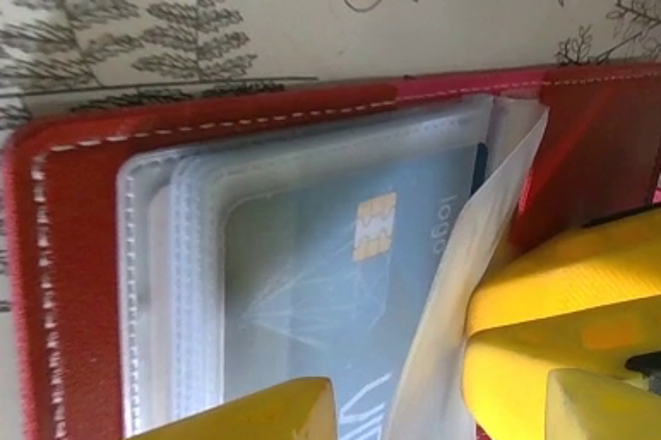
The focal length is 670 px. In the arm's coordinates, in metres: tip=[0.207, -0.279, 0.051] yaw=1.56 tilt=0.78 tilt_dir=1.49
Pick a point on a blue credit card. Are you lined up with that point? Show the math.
Blue credit card: pixel (302, 264)
Going straight down, the gripper lands at: (324, 315)
Error right in the picture ≈ -0.003 m
Error up in the picture ≈ 0.012 m
Picture right, in the arm's axes = (cos(yaw), sin(yaw)) = (cos(1.56), sin(1.56)) = (0.011, 1.000)
Picture up, in the arm's axes = (-sin(yaw), cos(yaw)) = (-1.000, 0.011)
Move = error right * picture right + error up * picture up = -0.003 * (0.011, 1.000) + 0.012 * (-1.000, 0.011) = (-0.012, -0.003) m
Target = tip + move = (0.207, -0.279) + (-0.012, -0.003) = (0.195, -0.282) m
Distance to move = sqrt((-0.012)^2 + (-0.003)^2) = 0.012 m
Lined up (within 0.02 m)? 0.012 < 0.02, so yes
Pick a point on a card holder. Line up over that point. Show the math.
Card holder: pixel (81, 315)
Going straight down, the gripper lands at: (324, 315)
Error right in the picture ≈ -0.032 m
Error up in the picture ≈ 0.017 m
Picture right, in the arm's axes = (cos(yaw), sin(yaw)) = (cos(1.56), sin(1.56)) = (0.011, 1.000)
Picture up, in the arm's axes = (-sin(yaw), cos(yaw)) = (-1.000, 0.011)
Move = error right * picture right + error up * picture up = -0.032 * (0.011, 1.000) + 0.017 * (-1.000, 0.011) = (-0.017, -0.032) m
Target = tip + move = (0.207, -0.279) + (-0.017, -0.032) = (0.190, -0.311) m
Distance to move = sqrt((-0.017)^2 + (-0.032)^2) = 0.036 m
Lined up before the move (within 0.02 m)? 0.036 >= 0.02, so no
